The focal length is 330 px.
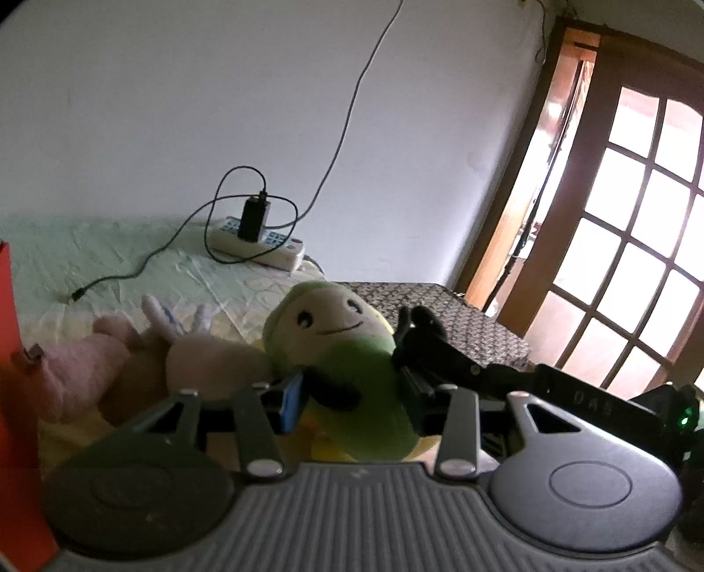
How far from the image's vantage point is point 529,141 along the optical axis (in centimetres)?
107.5

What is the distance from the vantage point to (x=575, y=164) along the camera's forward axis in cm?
106.4

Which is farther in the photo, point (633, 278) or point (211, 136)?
point (633, 278)

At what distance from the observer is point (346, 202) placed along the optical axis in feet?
2.582

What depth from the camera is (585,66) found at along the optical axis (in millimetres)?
1071

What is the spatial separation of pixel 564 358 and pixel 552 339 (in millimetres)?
97

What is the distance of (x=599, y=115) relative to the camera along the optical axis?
3.164 feet

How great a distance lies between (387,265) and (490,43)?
83.5cm

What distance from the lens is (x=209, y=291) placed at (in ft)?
1.288

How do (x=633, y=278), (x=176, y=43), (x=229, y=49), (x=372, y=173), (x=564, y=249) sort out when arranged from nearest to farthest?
(x=176, y=43) → (x=229, y=49) → (x=372, y=173) → (x=633, y=278) → (x=564, y=249)

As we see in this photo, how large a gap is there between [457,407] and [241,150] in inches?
24.52

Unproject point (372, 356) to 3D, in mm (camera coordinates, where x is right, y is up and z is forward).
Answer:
(4, -25, 132)

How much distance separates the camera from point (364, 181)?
2.576 feet

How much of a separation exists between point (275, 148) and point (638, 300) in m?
1.292

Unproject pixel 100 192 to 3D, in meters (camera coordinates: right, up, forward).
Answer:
(-0.460, 0.180, 0.414)

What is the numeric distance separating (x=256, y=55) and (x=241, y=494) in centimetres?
65.6

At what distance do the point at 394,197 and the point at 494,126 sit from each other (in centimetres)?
51.5

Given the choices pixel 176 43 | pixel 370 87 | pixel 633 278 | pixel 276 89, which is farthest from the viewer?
pixel 633 278

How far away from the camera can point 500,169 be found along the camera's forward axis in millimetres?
1137

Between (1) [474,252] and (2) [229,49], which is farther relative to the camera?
(1) [474,252]

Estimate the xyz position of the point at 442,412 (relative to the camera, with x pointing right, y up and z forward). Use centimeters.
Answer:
(2.6, -3.8, 10.0)

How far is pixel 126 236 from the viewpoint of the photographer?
42.6cm

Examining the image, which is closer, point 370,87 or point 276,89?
point 276,89
